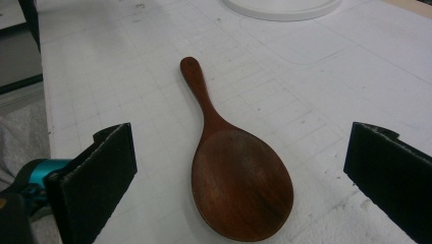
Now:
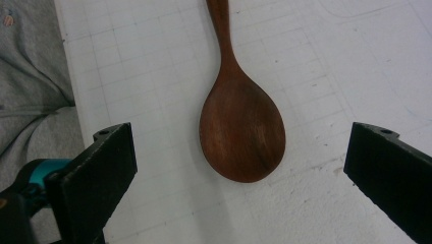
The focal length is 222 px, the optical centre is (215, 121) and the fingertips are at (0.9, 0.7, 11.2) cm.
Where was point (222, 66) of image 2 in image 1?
[206, 121]
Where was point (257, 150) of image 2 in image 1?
[263, 199]
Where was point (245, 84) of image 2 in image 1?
[232, 133]
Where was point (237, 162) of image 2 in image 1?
[243, 217]
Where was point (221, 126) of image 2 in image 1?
[216, 181]
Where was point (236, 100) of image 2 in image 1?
[227, 149]
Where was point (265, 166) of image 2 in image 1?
[276, 214]
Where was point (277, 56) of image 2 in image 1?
[258, 105]
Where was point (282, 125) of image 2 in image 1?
[283, 165]
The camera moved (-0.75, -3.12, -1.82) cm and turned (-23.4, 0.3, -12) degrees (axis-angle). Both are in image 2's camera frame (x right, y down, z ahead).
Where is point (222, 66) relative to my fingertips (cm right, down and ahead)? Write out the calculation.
Same point in image 1: (206, 121)
Lens distortion: small
Corrected for the turn = (206, 121) rotated by (23.4, -0.3, 12) degrees = (214, 23)
Disparity in y = 23 - 66 = -43 px
Pixels from centre = 23 - 121 = -98 px
Depth = (focal length × move down - pixels from centre × move ahead) / disparity = (222 × (-3.12) - (-98) × (-1.82)) / (-43) = (-692.64 - 178.36) / (-43) = -871 / (-43) = 20.3 cm
Right of the camera = (x - centre x) × depth / focal length = (222 - 215) × 20.3 / 222 = 0.6 cm
Down from the camera = (y - centre y) × depth / focal length = (66 - 121) × 20.3 / 222 = -5.0 cm
From the fingertips = (right, down, depth) - fingertips = (0.6, -5.0, 20.3) - (0.9, 0.7, 11.2) = (-0.3, -5.7, 9.1) cm
Is that point where the fingertips would close? no
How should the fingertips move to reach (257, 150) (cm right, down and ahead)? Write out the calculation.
Same point in image 1: (263, 199)
Lens distortion: small
Corrected for the turn = (263, 199) rotated by (23.4, -0.3, 12) degrees = (252, 113)
Disparity in y = 113 - 150 = -37 px
Pixels from centre = 113 - 121 = -8 px
Depth = (focal length × move down - pixels from centre × move ahead) / disparity = (222 × (-3.12) - (-8) × (-1.82)) / (-37) = (-692.64 - 14.56) / (-37) = -707.2 / (-37) = 19.1 cm
Right of the camera = (x - centre x) × depth / focal length = (257 - 215) × 19.1 / 222 = 3.6 cm
Down from the camera = (y - centre y) × depth / focal length = (150 - 121) × 19.1 / 222 = 2.5 cm
From the fingertips = (right, down, depth) - fingertips = (3.6, 2.5, 19.1) - (0.9, 0.7, 11.2) = (2.7, 1.8, 7.9) cm
Is that point where the fingertips would close? no
